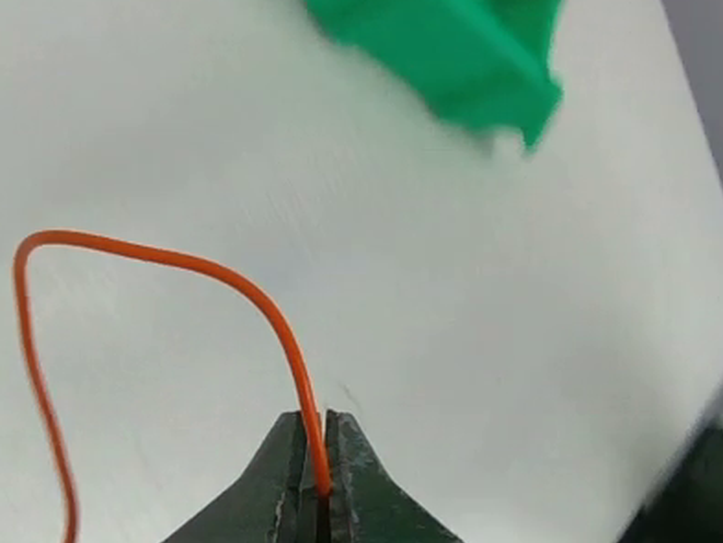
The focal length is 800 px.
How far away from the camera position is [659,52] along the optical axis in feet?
2.292

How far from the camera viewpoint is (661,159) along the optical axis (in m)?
0.682

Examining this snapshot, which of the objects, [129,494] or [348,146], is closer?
[129,494]

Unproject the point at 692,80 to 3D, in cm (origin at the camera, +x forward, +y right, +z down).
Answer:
(78.3, 31.3, -18.0)

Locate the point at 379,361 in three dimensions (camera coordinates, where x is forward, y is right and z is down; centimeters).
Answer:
(44.4, 1.0, 5.1)

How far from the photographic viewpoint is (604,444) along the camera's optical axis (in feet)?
1.903

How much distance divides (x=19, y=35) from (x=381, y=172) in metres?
0.204

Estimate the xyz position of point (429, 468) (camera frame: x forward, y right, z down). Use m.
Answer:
(0.459, 0.039, 0.115)

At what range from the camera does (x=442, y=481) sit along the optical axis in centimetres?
46.6

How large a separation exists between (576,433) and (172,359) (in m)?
0.320

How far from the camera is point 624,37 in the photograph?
663 mm

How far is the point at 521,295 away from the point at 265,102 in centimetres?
22.1

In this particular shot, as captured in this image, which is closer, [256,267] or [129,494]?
[129,494]

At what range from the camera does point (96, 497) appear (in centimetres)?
32.7

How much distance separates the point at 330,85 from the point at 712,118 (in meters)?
0.498

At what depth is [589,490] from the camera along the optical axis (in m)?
0.562

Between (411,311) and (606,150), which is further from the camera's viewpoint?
(606,150)

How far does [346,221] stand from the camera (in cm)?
43.9

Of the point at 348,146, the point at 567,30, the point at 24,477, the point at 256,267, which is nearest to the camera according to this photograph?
the point at 24,477

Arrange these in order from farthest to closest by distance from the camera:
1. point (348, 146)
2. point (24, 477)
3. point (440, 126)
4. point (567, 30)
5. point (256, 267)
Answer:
point (567, 30) → point (440, 126) → point (348, 146) → point (256, 267) → point (24, 477)

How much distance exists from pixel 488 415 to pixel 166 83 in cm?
27.5

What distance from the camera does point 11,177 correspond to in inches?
12.68

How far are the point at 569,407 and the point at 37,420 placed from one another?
36.9 cm
